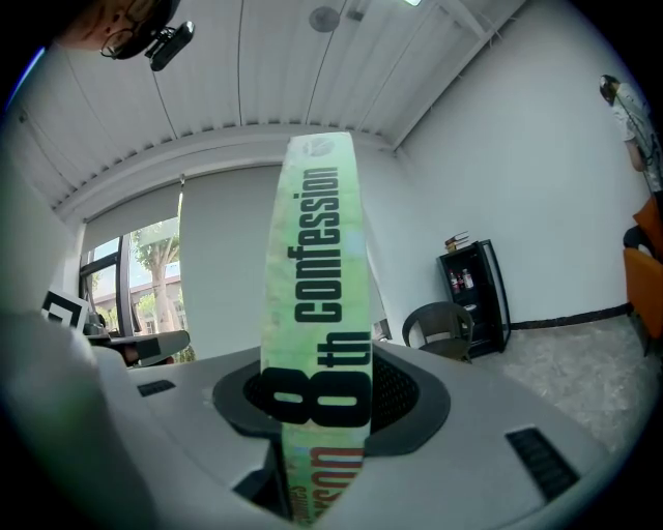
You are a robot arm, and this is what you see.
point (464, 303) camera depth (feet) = 4
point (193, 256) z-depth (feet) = 4
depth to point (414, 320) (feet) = 4
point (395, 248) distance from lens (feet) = 5
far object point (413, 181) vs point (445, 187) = point (413, 181)
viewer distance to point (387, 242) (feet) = 5
